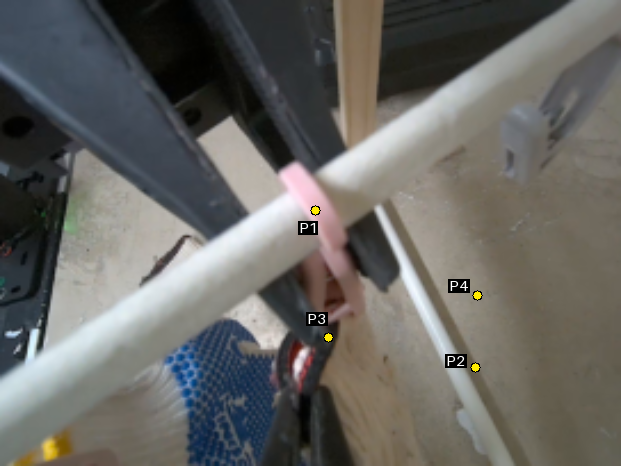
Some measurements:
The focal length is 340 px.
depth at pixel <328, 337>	64 millimeters.
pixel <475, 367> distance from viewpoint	285 millimeters.
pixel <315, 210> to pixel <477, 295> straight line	299 millimeters.
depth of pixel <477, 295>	307 millimeters.
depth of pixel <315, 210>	51 millimeters.
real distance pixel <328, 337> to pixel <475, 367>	269 millimeters.
